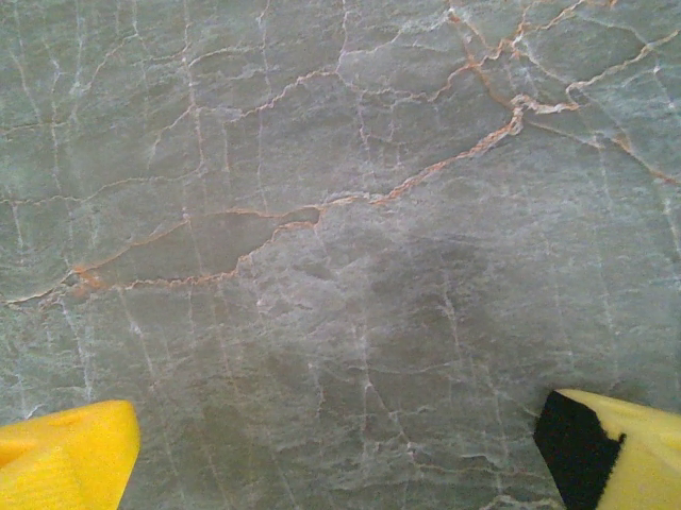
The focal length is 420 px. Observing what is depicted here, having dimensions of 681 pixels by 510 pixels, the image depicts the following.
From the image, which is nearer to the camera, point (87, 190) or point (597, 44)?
point (597, 44)

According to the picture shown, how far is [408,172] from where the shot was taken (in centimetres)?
10.3

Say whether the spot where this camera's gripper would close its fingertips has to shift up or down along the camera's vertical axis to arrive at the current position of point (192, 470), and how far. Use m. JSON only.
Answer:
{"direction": "down", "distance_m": 0.021}

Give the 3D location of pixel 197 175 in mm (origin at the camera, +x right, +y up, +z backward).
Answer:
(-38, 22, -114)

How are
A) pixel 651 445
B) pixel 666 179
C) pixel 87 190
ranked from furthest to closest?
pixel 87 190 → pixel 666 179 → pixel 651 445

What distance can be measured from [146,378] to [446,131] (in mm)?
101

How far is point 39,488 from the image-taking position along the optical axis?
0.216 feet

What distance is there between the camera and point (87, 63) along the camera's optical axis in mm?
123

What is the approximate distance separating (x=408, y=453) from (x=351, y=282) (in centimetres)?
4.3

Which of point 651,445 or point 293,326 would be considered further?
point 293,326

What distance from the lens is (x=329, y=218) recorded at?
106 mm

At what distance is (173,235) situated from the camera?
0.374 ft

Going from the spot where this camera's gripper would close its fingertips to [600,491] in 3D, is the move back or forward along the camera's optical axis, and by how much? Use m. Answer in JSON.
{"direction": "back", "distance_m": 0.018}

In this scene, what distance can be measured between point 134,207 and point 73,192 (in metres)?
0.021

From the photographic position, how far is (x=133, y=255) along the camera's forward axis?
0.381 ft

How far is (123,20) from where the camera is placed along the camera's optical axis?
122 millimetres

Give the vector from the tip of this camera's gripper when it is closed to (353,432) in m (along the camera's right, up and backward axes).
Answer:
(0.003, -0.008, -0.007)

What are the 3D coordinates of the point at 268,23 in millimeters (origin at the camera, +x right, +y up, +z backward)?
(-18, 63, -113)

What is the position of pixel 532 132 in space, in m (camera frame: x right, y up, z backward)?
(0.046, 0.029, -0.098)

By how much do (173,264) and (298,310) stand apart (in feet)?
0.122

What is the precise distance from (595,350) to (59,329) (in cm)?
14.0

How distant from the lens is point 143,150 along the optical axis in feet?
0.386

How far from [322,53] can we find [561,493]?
118mm

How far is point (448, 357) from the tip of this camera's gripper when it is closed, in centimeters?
2.8

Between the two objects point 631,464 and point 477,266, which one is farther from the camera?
point 477,266

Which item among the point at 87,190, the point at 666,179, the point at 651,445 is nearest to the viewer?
the point at 651,445

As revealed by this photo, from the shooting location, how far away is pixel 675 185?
0.091 meters
